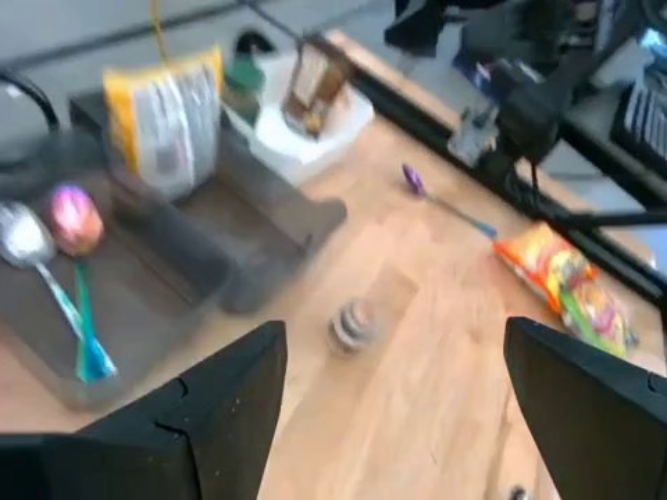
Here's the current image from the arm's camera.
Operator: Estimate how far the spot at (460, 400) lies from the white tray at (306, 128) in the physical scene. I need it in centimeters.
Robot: Around 40 cm, point to point.
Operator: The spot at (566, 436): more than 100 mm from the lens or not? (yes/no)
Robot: no
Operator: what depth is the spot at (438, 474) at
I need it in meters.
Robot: Approximately 0.39 m.
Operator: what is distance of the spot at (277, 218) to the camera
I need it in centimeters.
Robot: I'd say 50 cm.
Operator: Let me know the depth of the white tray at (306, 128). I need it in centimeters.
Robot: Close to 62 cm.
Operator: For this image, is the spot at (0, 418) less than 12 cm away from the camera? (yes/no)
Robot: no
